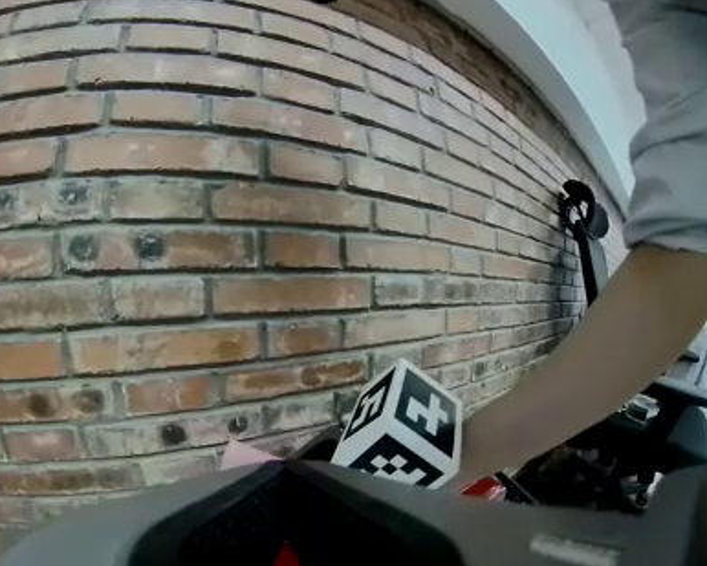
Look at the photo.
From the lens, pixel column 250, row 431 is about 32.6 centimetres away.
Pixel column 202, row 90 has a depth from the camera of 28.9 centimetres.
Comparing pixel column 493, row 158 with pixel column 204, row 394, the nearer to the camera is pixel column 204, row 394.
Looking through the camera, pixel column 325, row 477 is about 8.5 centimetres away.
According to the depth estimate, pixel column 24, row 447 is 14.3 centimetres from the camera.
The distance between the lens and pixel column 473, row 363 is 62.2 centimetres.
